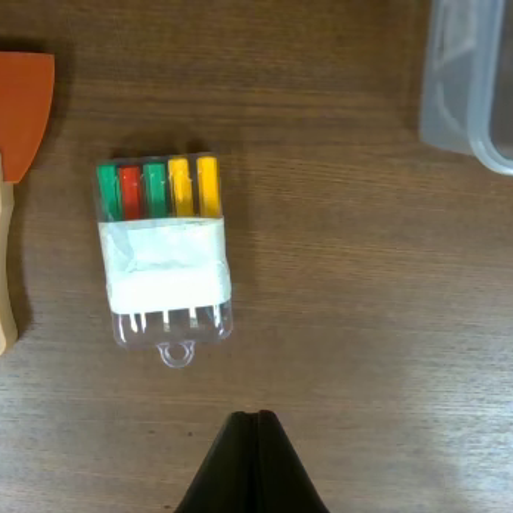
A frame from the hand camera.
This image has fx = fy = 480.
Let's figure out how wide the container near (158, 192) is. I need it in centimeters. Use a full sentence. Side to side, the width of the container near (158, 192) is about 6.8cm.
